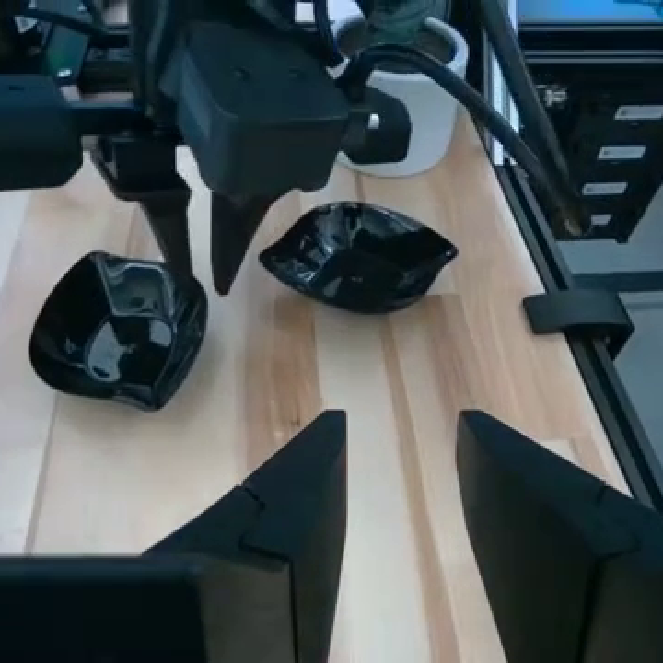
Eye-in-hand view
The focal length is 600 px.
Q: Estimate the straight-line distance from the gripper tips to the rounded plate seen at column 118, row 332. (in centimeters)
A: About 23.8 cm straight-line.
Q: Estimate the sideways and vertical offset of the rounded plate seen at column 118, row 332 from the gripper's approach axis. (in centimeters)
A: Shift 13.1 cm left and 4.7 cm down.
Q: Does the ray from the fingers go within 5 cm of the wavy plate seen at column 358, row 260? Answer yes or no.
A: Yes.
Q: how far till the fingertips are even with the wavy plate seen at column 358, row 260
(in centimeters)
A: Something like 23.9 cm.
